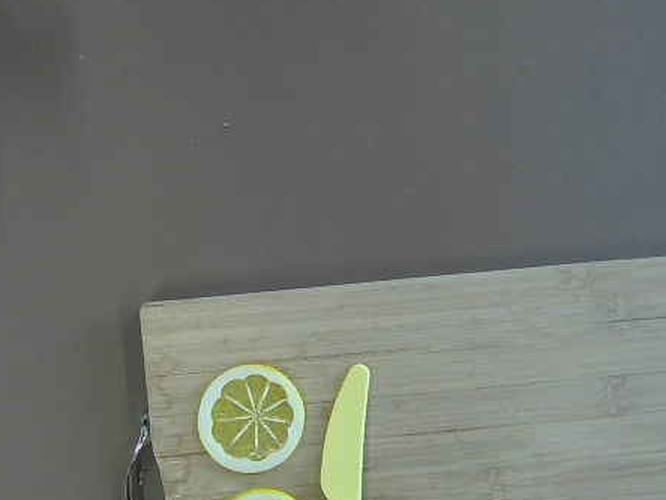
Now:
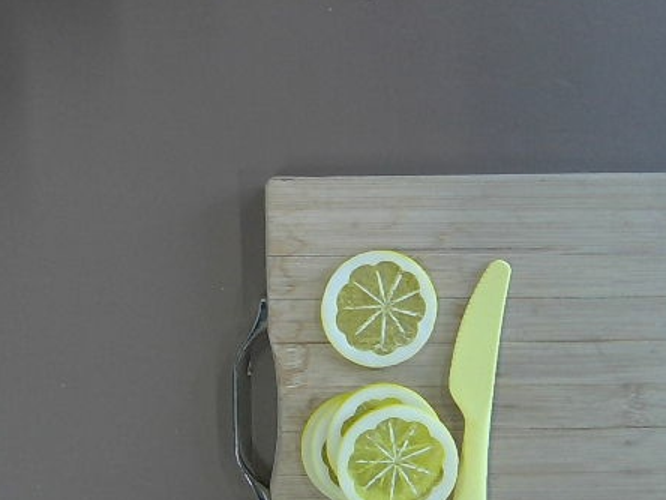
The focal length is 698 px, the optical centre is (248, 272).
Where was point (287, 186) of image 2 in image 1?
[158, 312]
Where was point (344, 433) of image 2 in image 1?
out of view
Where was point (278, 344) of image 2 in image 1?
[161, 458]
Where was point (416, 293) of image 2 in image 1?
[284, 401]
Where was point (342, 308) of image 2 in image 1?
[217, 420]
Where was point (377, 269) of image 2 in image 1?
[246, 382]
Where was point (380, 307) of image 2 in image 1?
[251, 417]
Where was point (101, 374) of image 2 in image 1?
[3, 496]
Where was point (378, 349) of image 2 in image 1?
[253, 455]
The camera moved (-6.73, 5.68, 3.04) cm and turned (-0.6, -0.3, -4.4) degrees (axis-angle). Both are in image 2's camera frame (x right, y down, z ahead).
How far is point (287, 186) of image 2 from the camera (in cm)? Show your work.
Match in image 1: (158, 312)
Lens distortion: small
Corrected for the turn = (158, 312) rotated by (0.6, 0.3, 4.4) degrees = (159, 298)
Shift in x = 159 − 287 = -128 px
Pixels from centre = 159 − 248 = -89 px
Depth = (focal length × move right − pixels from centre × move ahead) ÷ shift = (698 × (-6.73) − (-89) × 3.04) ÷ (-128) = (-4697.54 − (-270.56)) ÷ (-128) = -4426.98 ÷ (-128) = 34.6 cm
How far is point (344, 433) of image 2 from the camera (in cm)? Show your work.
Match in image 1: out of view, so can't triangulate
Depth ≈ 33.5 cm
